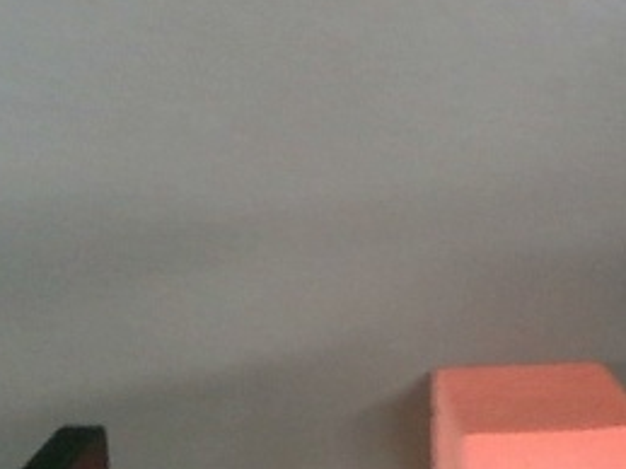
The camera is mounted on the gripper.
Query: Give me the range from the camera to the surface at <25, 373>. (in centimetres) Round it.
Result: Close to 33 centimetres.
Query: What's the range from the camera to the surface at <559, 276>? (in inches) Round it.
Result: 13 inches or so.
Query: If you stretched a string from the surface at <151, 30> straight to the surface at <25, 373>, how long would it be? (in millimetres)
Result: I'd say 121 millimetres.
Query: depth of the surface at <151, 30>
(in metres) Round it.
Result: 0.31 metres, roughly.
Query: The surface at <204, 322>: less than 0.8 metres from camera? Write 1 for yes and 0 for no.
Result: 1
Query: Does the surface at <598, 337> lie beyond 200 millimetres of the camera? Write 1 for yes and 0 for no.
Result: 1
